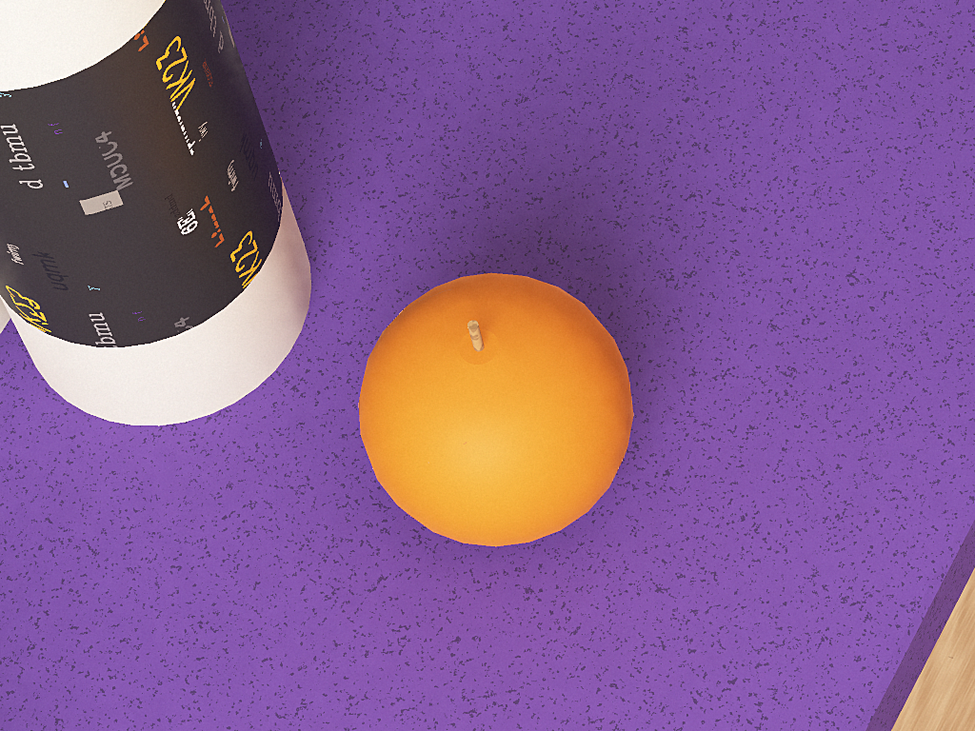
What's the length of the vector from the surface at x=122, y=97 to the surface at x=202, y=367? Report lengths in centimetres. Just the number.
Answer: 11.3
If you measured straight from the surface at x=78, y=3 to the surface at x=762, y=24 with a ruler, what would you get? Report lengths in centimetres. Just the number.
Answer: 24.1
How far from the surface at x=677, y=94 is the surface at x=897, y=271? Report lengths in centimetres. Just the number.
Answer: 7.9
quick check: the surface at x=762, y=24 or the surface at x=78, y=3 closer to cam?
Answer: surface at x=78, y=3
